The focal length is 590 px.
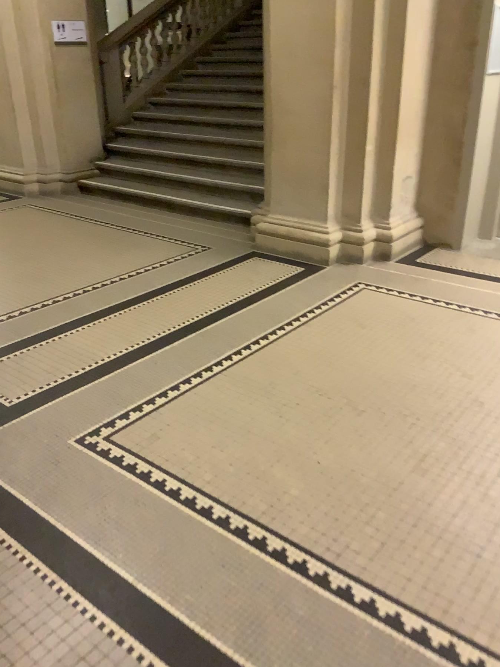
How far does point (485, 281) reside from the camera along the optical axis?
415cm

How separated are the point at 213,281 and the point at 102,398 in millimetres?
1617

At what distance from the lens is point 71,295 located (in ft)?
13.1

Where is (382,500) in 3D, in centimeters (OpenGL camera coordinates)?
(48, -60, -211)

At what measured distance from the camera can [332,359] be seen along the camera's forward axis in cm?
309

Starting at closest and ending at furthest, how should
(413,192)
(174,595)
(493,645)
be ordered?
(493,645), (174,595), (413,192)

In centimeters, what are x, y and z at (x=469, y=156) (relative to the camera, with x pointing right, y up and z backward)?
(169, 136, -453)

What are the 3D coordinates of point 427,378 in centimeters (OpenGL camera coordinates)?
(87, -22, -291)

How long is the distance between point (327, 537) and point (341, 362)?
4.07 feet

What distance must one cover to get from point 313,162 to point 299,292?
1077mm

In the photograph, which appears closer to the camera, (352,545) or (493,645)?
(493,645)

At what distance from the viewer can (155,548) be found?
1.94 meters

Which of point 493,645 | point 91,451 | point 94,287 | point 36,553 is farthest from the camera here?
point 94,287

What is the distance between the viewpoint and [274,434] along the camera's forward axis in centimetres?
251

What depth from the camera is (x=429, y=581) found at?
1.79 metres

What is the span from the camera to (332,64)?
4.00m

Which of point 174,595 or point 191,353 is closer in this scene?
point 174,595

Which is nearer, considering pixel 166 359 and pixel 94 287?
pixel 166 359

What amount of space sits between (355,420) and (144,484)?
948 mm

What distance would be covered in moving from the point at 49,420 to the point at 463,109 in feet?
12.1

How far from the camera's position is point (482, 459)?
233 centimetres

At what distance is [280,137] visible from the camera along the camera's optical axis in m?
4.49

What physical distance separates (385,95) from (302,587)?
353cm
